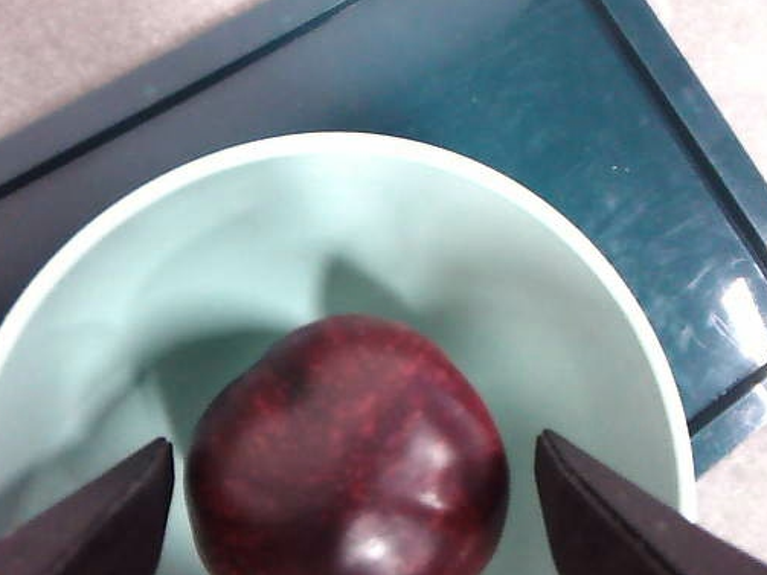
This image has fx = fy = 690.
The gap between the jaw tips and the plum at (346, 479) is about 1.6 centimeters.
